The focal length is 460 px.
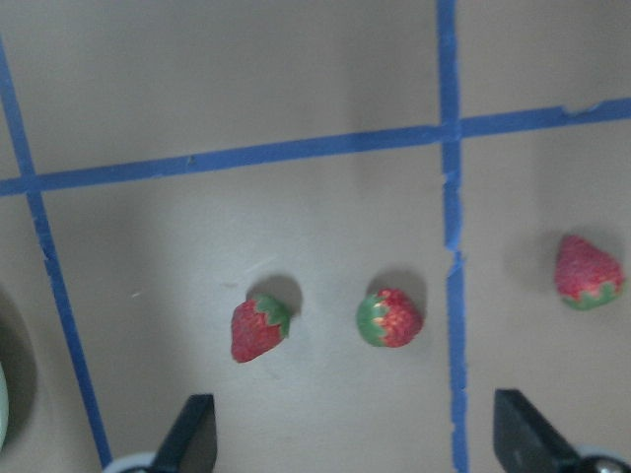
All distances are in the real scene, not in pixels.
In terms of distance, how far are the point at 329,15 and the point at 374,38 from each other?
0.080 feet

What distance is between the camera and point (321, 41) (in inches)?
8.84

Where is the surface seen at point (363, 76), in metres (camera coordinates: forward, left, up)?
(0.227, -0.023, 0.080)

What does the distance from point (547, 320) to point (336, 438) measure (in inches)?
5.66

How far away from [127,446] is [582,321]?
29.4 cm

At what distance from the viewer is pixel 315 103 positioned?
0.233 meters

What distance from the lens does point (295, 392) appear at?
0.281 meters

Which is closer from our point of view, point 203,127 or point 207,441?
point 207,441

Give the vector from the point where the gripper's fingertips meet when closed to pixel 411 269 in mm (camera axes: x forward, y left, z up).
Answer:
(90, -40, 41)

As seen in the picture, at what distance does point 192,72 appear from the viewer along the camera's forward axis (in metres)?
0.236

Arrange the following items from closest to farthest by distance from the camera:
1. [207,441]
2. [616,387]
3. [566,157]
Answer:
[207,441], [566,157], [616,387]

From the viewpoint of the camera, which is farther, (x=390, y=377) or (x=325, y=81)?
(x=390, y=377)

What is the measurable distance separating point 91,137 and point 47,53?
0.157 feet

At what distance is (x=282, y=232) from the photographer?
254mm

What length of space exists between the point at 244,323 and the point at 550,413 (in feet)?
0.604

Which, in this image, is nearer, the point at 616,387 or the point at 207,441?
the point at 207,441

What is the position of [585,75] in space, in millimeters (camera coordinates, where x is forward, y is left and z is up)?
(215, -126, 77)

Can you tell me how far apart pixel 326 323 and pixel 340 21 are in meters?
0.161

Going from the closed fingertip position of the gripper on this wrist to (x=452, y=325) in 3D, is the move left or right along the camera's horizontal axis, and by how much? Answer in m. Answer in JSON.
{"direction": "right", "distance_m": 0.063}

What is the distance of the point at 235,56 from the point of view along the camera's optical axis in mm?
231

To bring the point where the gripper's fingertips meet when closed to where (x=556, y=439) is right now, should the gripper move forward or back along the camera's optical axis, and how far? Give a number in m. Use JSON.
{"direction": "back", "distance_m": 0.047}

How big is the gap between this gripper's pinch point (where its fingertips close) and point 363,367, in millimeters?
113

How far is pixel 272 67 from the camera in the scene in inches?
9.08

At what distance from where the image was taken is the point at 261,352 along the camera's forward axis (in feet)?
0.815

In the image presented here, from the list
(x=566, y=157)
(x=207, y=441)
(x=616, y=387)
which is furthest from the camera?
(x=616, y=387)

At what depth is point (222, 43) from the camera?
231 mm

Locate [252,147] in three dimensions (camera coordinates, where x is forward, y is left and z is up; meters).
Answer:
(0.243, 0.034, 0.048)
